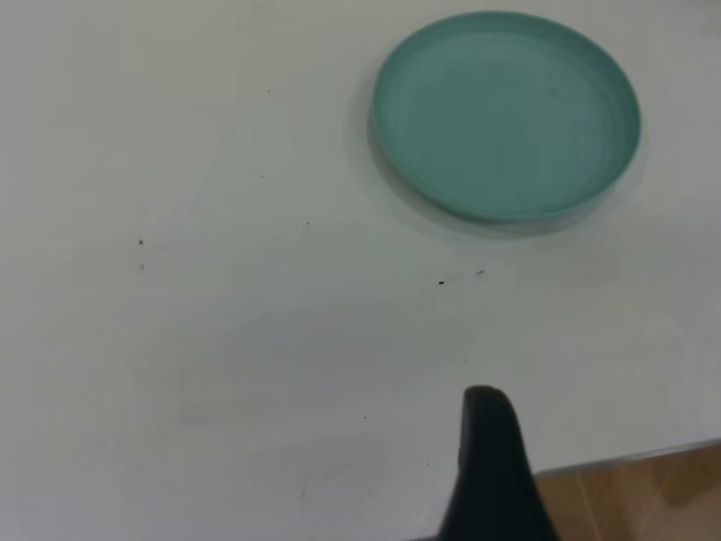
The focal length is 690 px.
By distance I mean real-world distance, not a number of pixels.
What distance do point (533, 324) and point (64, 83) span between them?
40.2 centimetres

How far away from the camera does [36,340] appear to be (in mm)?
450

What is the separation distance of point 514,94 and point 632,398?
25.0cm

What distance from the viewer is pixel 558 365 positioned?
44.6 cm

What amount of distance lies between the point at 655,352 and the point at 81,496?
0.365 meters

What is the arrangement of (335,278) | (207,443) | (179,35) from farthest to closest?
(179,35)
(335,278)
(207,443)

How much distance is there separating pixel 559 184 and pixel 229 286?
0.813 ft

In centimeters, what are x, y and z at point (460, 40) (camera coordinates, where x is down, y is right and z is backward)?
(-19.4, 7.4, -56.2)

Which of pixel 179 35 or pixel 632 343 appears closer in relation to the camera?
pixel 632 343

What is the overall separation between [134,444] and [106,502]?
0.115 ft

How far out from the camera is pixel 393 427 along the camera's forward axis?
426mm

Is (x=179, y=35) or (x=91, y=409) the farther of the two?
(x=179, y=35)

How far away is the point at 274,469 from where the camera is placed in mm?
414

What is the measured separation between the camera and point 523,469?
9.6 centimetres

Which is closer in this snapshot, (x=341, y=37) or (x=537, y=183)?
(x=537, y=183)

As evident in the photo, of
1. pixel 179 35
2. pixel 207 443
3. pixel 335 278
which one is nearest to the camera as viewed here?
pixel 207 443

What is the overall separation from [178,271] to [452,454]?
21.9cm

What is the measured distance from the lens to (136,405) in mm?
432

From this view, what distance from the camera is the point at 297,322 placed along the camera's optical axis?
0.457m

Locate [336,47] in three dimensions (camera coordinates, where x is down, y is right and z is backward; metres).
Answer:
(-0.189, -0.026, -0.568)

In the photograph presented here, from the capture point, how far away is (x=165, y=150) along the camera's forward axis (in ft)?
1.702

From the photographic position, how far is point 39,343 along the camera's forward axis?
1.474 feet

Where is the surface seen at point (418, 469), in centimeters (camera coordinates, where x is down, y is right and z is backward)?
(11.5, 3.0, -41.5)
